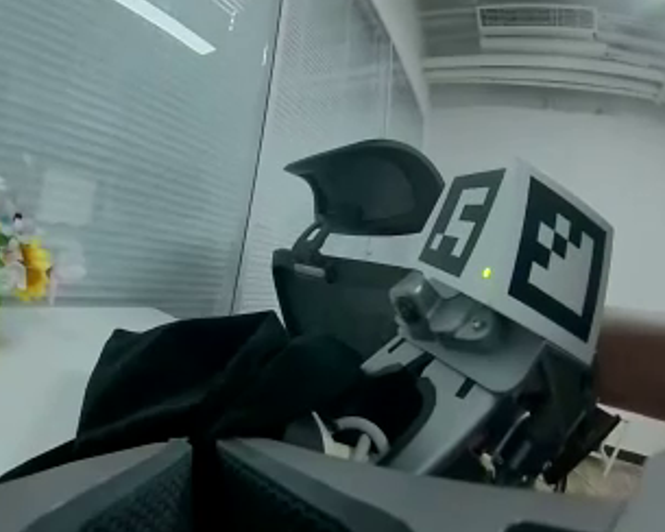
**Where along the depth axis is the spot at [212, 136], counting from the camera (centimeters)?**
71.3 centimeters

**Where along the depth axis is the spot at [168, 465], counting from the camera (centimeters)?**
7.6 centimeters

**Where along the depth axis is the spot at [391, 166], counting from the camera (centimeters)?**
54.7 centimeters

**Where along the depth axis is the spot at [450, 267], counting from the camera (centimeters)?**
16.4 centimeters

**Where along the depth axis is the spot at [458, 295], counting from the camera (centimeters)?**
17.1 centimeters

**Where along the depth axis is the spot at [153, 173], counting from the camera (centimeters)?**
58.2 centimeters

